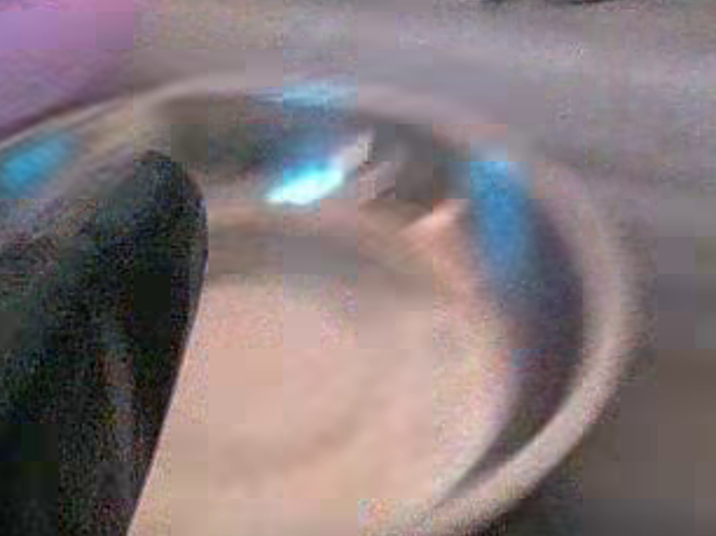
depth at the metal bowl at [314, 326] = 202 mm
